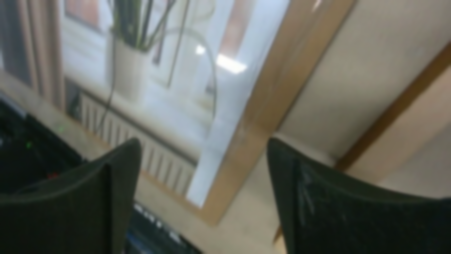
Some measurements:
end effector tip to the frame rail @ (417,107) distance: 0.104 meters
